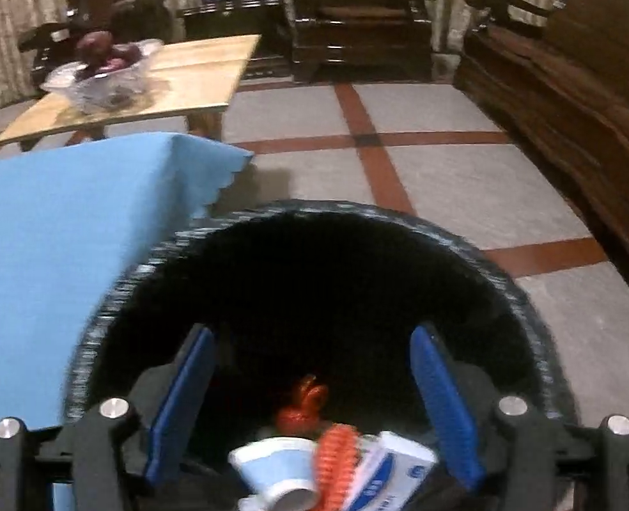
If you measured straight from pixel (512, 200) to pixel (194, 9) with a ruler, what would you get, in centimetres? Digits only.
194.3
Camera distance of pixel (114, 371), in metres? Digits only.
0.250
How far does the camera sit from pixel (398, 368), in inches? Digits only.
14.7
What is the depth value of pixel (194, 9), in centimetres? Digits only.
185.3
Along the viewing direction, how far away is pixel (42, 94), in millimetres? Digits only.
1815
